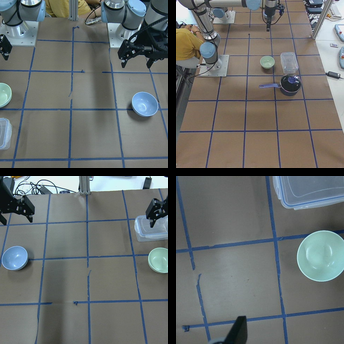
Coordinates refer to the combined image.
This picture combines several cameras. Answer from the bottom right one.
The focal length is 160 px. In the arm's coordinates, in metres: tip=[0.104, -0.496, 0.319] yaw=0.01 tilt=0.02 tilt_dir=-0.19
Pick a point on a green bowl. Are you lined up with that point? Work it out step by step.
Green bowl: pixel (323, 255)
Going straight down, the gripper lands at: (285, 266)
Gap right in the picture ≈ 0.112 m
Gap up in the picture ≈ 0.032 m
Picture right, in the arm's axes = (cos(yaw), sin(yaw)) = (cos(0.01), sin(0.01)) = (1.000, 0.010)
Picture up, in the arm's axes = (-sin(yaw), cos(yaw)) = (-0.010, 1.000)
Move = gap right × picture right + gap up × picture up = 0.112 × (1.000, 0.010) + 0.032 × (-0.010, 1.000) = (0.112, 0.033) m
Target = tip + move = (0.104, -0.496) + (0.112, 0.033) = (0.216, -0.463) m
Length of the move = √(0.112² + 0.033²) = 0.117 m
Lined up (within 0.02 m)? 0.117 ≥ 0.02, so no
